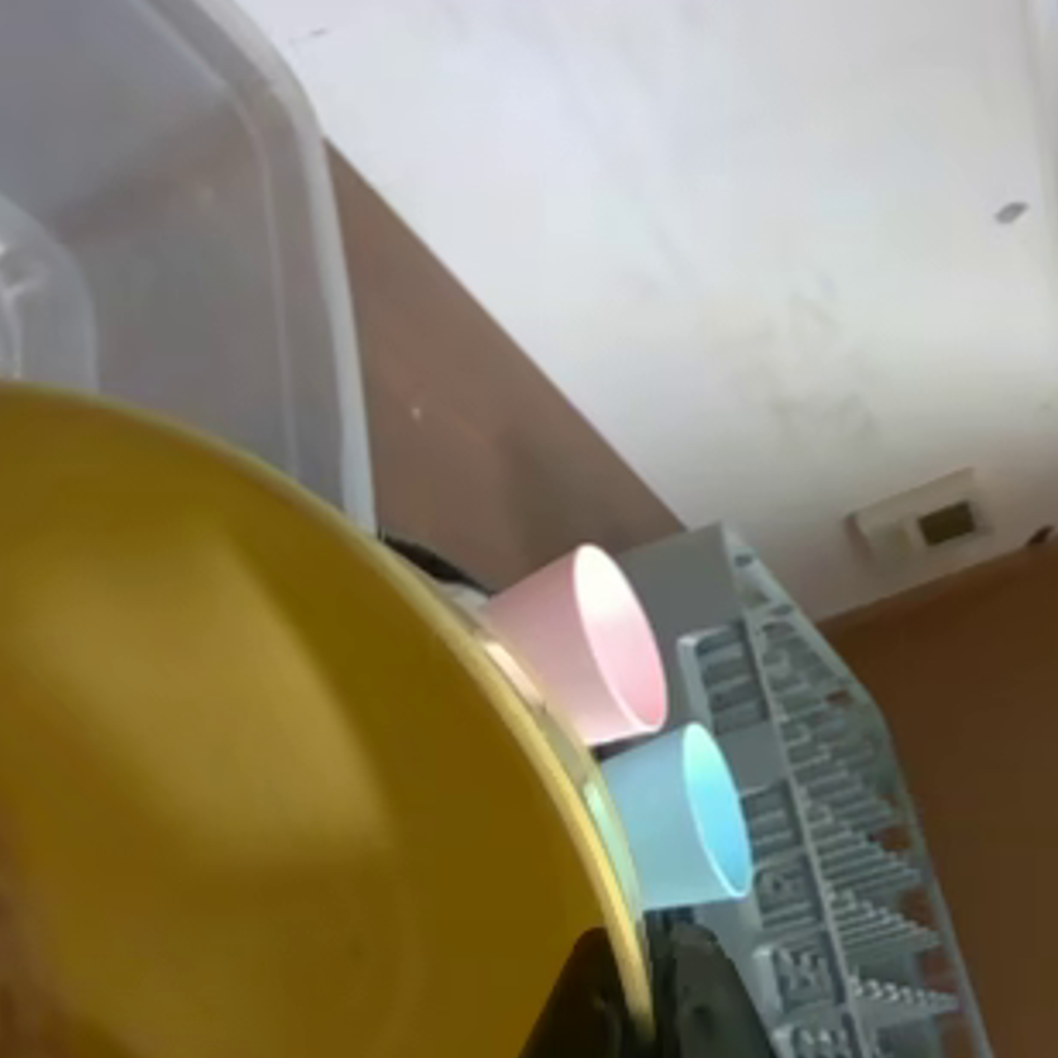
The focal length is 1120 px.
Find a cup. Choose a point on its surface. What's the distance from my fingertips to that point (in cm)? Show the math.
Where the fingertips would meet: pixel (646, 984), depth ≈ 9.5 cm
Cup: pixel (568, 620), depth ≈ 40.3 cm
Ahead = object depth − fingertip depth = 40.3 − 9.5 = 30.8 cm
Right of the fingertips ≈ -3.1 cm
Down from the fingertips ≈ -2.3 cm
Distance = √(ahead² + right² + down²) = √(30.8² + (-3.1)² + (-2.3)²) = 31.0 cm
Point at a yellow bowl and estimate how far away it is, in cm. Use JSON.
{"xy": [317, 881], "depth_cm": 11.9}
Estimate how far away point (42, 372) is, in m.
0.320
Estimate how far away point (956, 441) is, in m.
1.021
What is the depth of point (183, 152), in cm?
30.2
